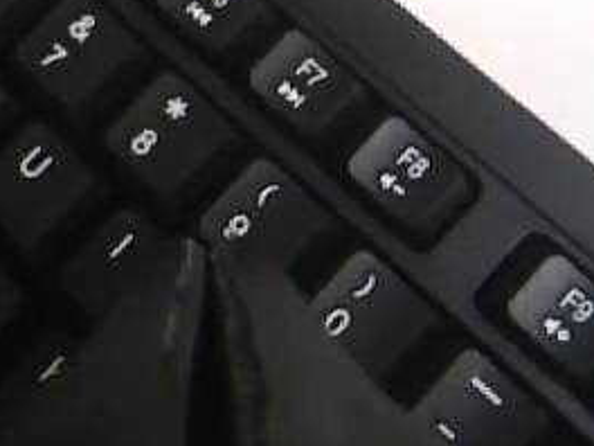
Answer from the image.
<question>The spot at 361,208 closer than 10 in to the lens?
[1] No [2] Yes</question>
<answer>[2]</answer>
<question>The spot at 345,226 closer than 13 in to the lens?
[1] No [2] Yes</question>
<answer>[2]</answer>
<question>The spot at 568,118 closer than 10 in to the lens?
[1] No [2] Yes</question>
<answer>[2]</answer>
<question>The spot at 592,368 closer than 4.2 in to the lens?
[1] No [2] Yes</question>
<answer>[1]</answer>
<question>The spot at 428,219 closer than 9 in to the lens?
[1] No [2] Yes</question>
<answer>[2]</answer>
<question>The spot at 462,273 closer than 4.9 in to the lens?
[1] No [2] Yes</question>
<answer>[1]</answer>
